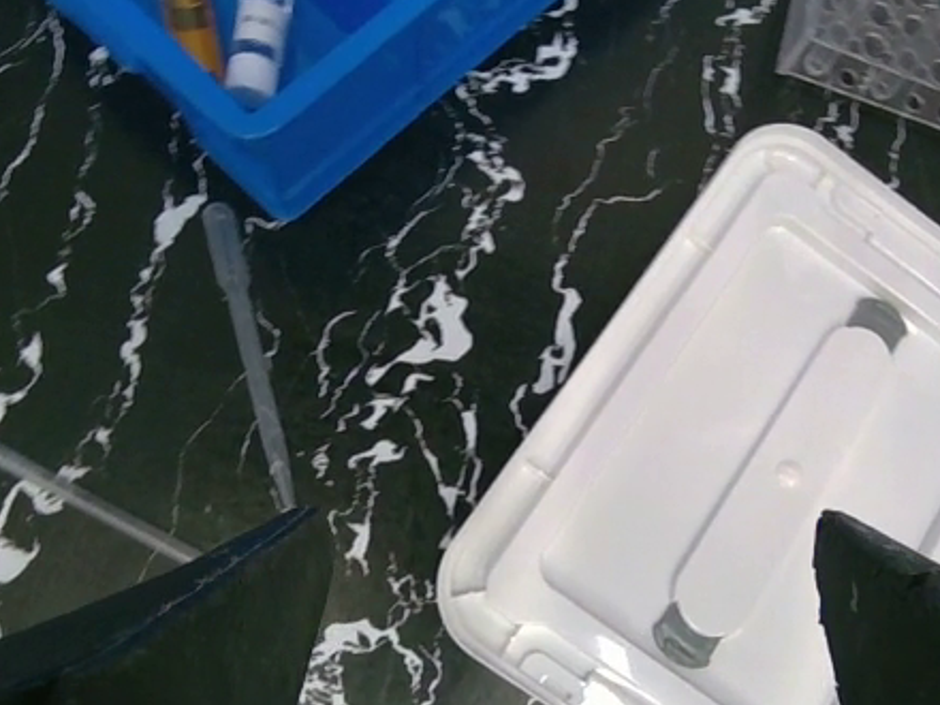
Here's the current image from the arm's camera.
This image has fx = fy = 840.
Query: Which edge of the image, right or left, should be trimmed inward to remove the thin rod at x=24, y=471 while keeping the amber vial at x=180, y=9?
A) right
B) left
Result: B
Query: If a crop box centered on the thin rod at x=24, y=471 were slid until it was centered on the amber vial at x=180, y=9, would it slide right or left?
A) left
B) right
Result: B
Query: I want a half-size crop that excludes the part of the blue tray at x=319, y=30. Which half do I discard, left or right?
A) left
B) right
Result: A
